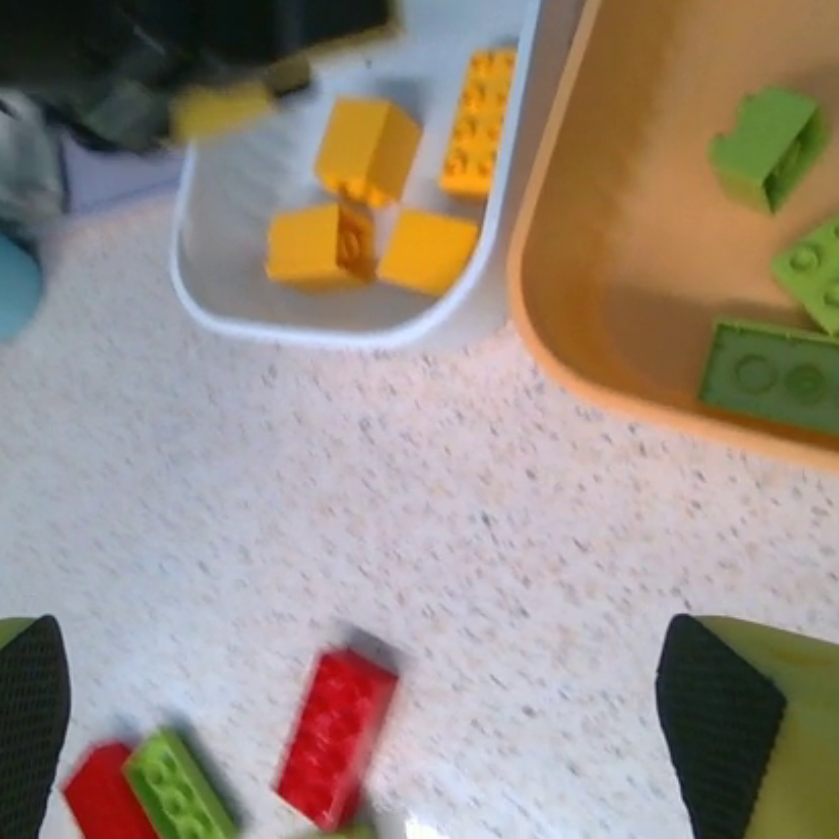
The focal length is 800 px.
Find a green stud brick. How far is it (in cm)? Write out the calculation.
Position in the image: (815, 382)
Endpoints: (804, 427), (823, 336)
Size in the image = sqrt((823 - 804)^2 + (427 - 336)^2) = 93 px
True size: about 3.1 cm
Distance from the camera = focal length * true size / size in the image = 800 * 3.1 / 93 = 26.7 cm
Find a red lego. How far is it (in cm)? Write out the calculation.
Position in the image: (350, 693)
Endpoints: (296, 727), (371, 751)
Size in the image = sqrt((371 - 296)^2 + (751 - 727)^2) = 79 px
True size: about 3.3 cm
Distance from the camera = focal length * true size / size in the image = 800 * 3.3 / 79 = 33.4 cm
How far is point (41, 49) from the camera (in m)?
0.20
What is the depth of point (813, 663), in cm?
7.5
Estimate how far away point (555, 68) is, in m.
0.31
